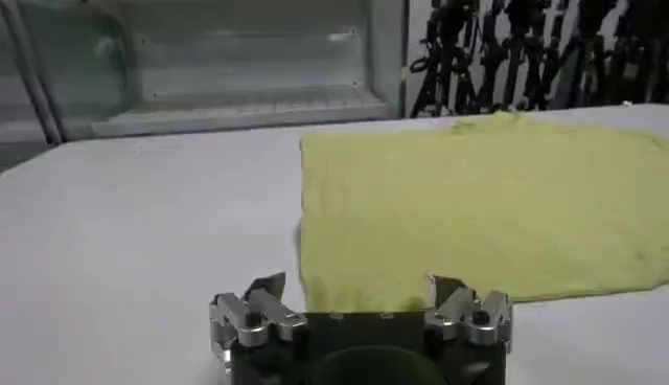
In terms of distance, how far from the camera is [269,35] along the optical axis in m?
1.306

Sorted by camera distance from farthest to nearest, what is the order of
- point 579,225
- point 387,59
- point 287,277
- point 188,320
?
point 387,59, point 579,225, point 287,277, point 188,320

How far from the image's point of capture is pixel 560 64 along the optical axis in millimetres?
1330

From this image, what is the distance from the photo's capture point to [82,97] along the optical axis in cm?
100.8

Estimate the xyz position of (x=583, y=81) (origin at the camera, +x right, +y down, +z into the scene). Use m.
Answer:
(0.906, -0.423, 1.248)

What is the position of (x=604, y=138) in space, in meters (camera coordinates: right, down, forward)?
(0.408, -0.088, 0.518)

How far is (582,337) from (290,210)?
0.848ft

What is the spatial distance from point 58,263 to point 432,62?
1.248 meters

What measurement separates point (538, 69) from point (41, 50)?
159.5 cm

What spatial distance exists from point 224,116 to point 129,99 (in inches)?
20.09

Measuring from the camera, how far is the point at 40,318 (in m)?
0.234

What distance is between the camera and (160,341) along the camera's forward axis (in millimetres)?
213

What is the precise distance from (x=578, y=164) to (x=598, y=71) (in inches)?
46.29

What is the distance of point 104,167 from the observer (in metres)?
0.502

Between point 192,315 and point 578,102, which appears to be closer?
point 192,315

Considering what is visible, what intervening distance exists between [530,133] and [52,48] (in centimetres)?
116.2

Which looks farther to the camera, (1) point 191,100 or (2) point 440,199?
(1) point 191,100

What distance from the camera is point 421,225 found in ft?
1.052

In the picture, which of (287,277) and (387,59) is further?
(387,59)

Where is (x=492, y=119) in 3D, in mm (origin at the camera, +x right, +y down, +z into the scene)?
(296, -145, 647)

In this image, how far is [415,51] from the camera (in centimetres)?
138.4

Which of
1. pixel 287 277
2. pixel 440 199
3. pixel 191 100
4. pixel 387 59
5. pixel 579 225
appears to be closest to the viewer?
pixel 287 277

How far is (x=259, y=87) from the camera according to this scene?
1.383m
